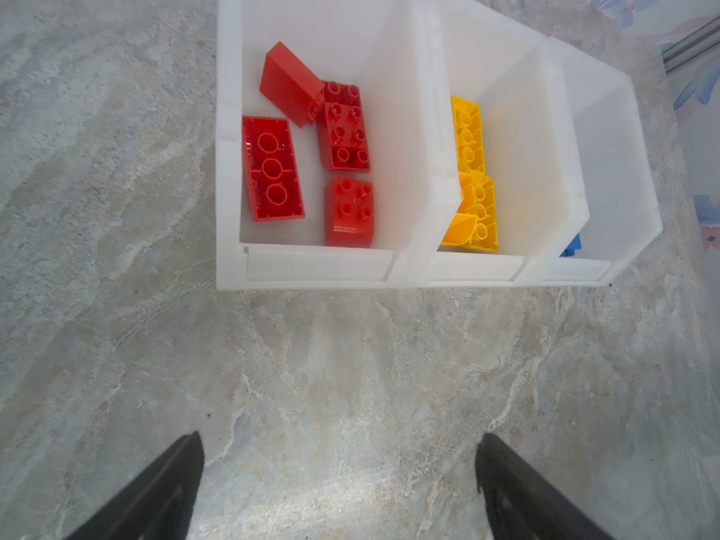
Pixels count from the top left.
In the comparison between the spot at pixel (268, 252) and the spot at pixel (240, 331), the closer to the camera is the spot at pixel (268, 252).
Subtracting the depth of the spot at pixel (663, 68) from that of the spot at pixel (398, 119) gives -35.9 cm.
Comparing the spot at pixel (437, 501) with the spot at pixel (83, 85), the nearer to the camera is the spot at pixel (83, 85).
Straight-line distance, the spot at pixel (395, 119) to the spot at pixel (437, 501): 25.9 cm.
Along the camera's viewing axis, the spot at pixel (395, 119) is 20.1 cm out.
